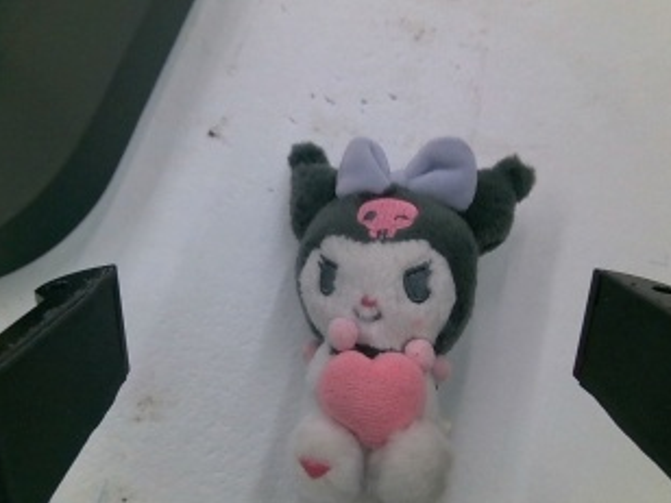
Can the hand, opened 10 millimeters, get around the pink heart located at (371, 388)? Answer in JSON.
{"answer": false}
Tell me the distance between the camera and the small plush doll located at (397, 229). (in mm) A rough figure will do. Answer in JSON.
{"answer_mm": 144}
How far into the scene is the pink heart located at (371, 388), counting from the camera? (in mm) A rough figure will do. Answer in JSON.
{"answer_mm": 127}
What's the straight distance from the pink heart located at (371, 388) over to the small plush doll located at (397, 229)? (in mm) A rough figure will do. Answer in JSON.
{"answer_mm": 48}
